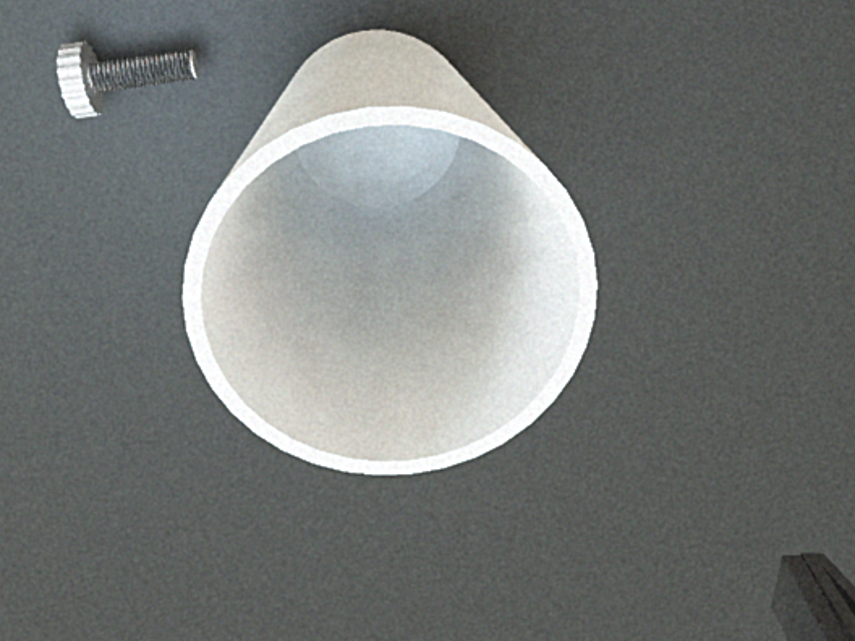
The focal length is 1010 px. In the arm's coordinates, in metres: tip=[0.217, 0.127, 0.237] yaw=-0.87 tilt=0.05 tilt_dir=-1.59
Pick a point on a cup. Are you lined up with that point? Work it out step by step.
Cup: pixel (387, 267)
Going straight down, the gripper lands at: (363, 128)
Gap right in the image ≈ 0.006 m
Gap up in the image ≈ -0.027 m
Image right, in the arm's axes = (cos(yaw), sin(yaw)) = (cos(-0.87), sin(-0.87)) = (0.645, -0.764)
Image up, in the arm's axes = (-sin(yaw), cos(yaw)) = (0.764, 0.645)
Move = gap right × image right + gap up × image up = 0.006 × (0.645, -0.764) + (-0.027) × (0.764, 0.645) = (-0.017, -0.022) m
Goal = tip + move = (0.217, 0.127) + (-0.017, -0.022) = (0.200, 0.105) m
Distance to move = √((-0.017)² + (-0.022)²) = 0.028 m
Lined up (within 0.02 m)? 0.028 ≥ 0.02, so no
